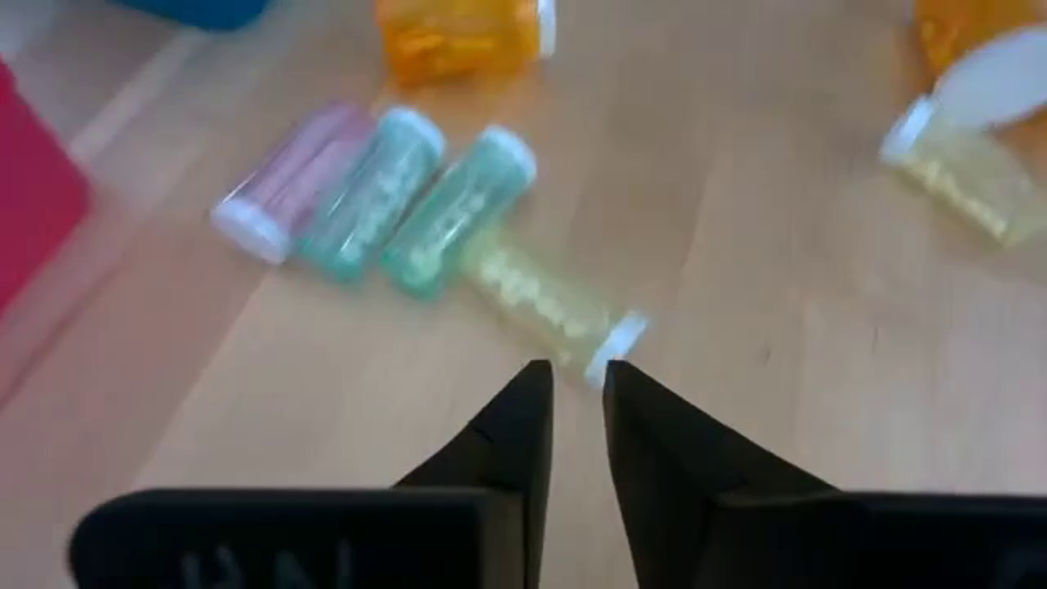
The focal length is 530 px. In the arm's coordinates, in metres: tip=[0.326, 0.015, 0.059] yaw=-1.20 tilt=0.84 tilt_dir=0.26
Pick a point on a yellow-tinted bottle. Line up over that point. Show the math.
Yellow-tinted bottle: pixel (548, 303)
Where the gripper would land: (534, 459)
Error right in the picture ≈ 0.005 m
Error up in the picture ≈ 0.055 m
Picture right, in the arm's axes = (cos(yaw), sin(yaw)) = (cos(-1.20), sin(-1.20)) = (0.362, -0.932)
Picture up, in the arm's axes = (-sin(yaw), cos(yaw)) = (0.932, 0.362)
Move = error right × picture right + error up × picture up = 0.005 × (0.362, -0.932) + 0.055 × (0.932, 0.362) = (0.053, 0.015) m
Target = tip + move = (0.326, 0.015) + (0.053, 0.015) = (0.379, 0.030) m
Length of the move = √(0.053² + 0.015²) = 0.055 m
Lined up already (within 0.02 m)? 0.055 ≥ 0.02, so no
